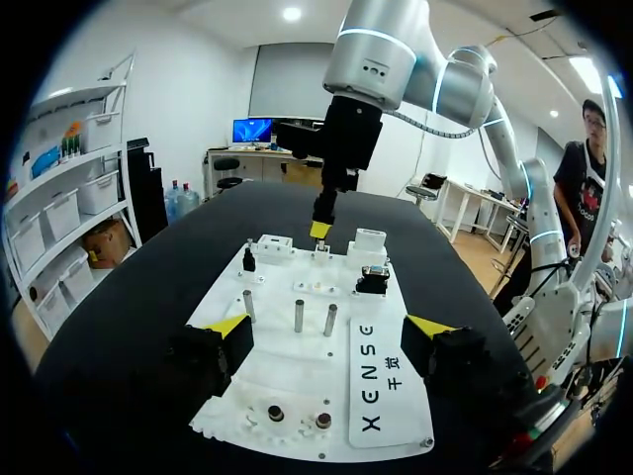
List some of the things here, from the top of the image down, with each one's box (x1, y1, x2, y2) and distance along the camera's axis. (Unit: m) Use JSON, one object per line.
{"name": "computer monitor", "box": [232, 119, 273, 142], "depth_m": 2.603}
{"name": "white desk", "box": [203, 148, 322, 198], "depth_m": 2.263}
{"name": "black stool", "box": [214, 157, 243, 193], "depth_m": 2.024}
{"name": "white desk", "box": [435, 180, 519, 253], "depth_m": 2.036}
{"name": "white assembly board", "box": [188, 236, 434, 462], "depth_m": 0.157}
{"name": "black connector", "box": [242, 247, 256, 272], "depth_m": 0.253}
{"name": "silver metal peg", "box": [242, 290, 256, 323], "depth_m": 0.181}
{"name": "silver metal peg", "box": [295, 300, 305, 332], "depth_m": 0.181}
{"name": "silver metal peg", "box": [323, 304, 337, 337], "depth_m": 0.179}

